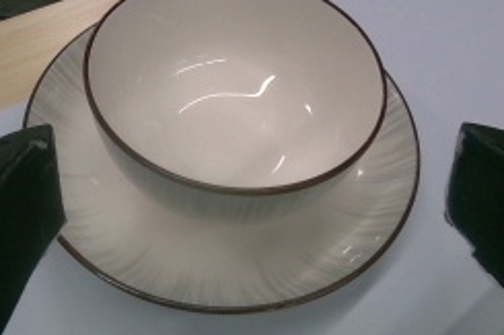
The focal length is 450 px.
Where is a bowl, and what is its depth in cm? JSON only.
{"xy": [235, 89], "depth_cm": 23.2}
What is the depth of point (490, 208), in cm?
8.1
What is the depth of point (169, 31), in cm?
20.9
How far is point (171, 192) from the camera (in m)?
0.145
